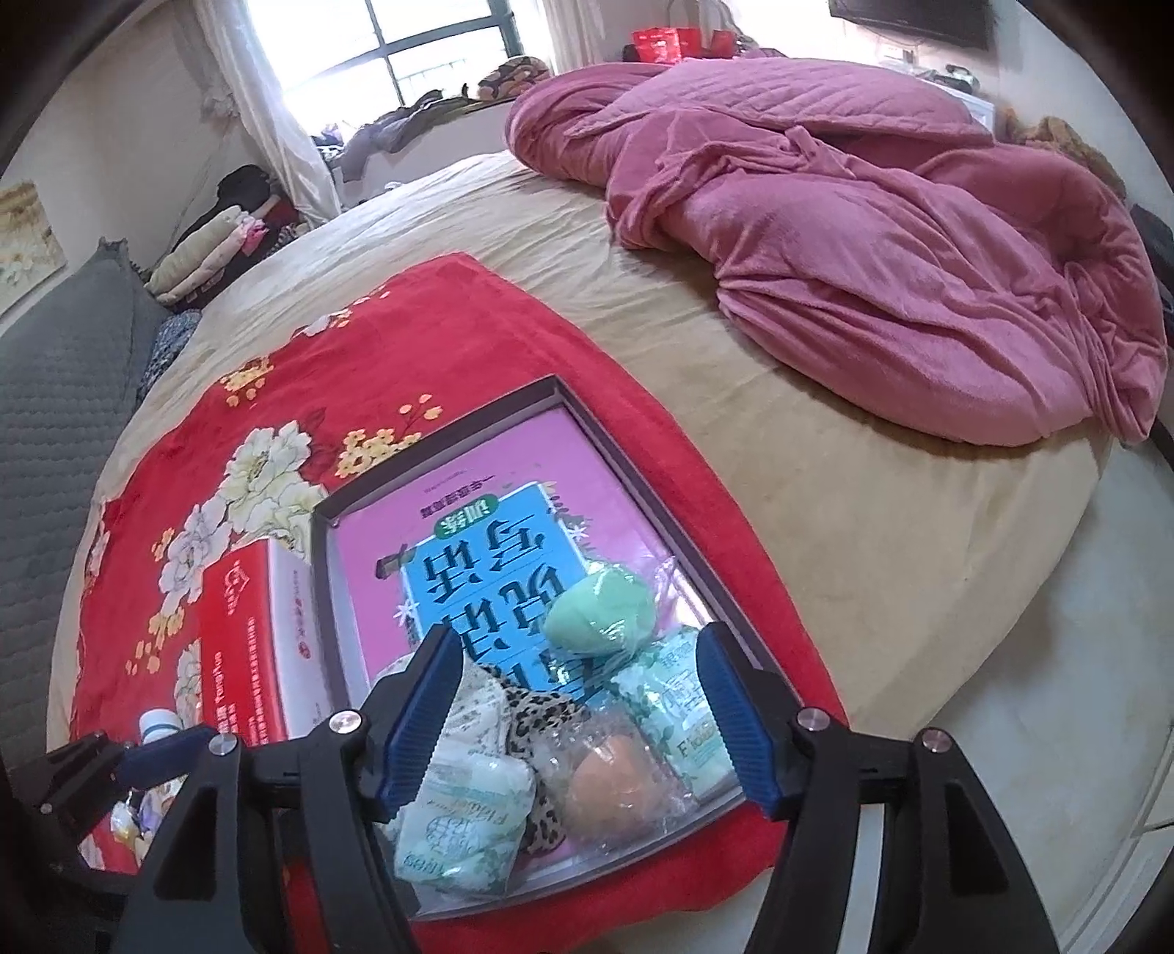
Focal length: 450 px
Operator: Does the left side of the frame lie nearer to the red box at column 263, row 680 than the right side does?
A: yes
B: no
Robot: A
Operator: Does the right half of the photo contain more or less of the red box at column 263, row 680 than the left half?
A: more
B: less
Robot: B
